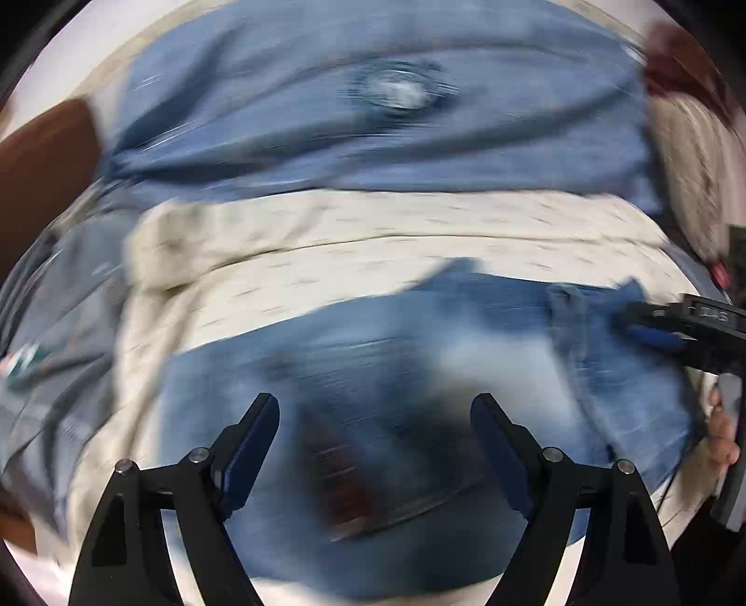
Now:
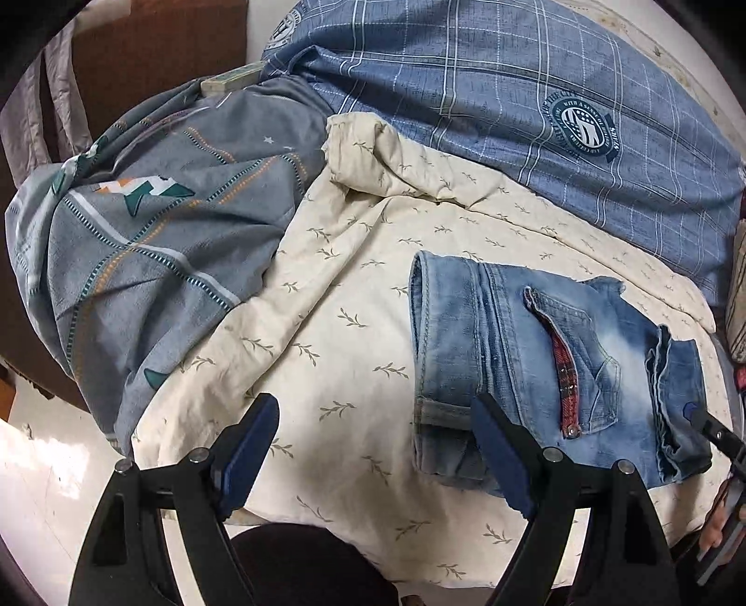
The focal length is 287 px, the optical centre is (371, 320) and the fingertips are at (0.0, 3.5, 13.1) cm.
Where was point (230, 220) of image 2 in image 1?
[75, 366]
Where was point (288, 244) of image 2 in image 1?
[116, 369]
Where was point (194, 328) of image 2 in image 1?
[71, 461]
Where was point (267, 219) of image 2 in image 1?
[103, 351]
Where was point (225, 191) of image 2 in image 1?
[71, 338]
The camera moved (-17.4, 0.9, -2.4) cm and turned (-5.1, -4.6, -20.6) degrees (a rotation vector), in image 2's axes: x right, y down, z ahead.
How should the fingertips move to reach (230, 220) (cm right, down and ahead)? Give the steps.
Same point in image 1: (75, 366)
Lens distortion: too large to triangulate
Depth by eye ≈ 23.0 cm
Right of the camera ≈ -13.1 cm
Down from the camera ≈ -9.3 cm
Offset = (right, down, depth) - fingertips = (-13.1, -9.3, 23.0) - (0.0, 3.5, 13.1) = (-13.1, -12.8, 9.9) cm
Is that point where the fingertips would close? no
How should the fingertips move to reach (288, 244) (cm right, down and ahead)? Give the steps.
Same point in image 1: (116, 369)
Lens distortion: too large to triangulate
Depth by eye ≈ 26.9 cm
Right of the camera ≈ -8.2 cm
Down from the camera ≈ -7.6 cm
Offset = (right, down, depth) - fingertips = (-8.2, -7.6, 26.9) - (0.0, 3.5, 13.1) = (-8.2, -11.1, 13.8) cm
Is that point where the fingertips would close? no
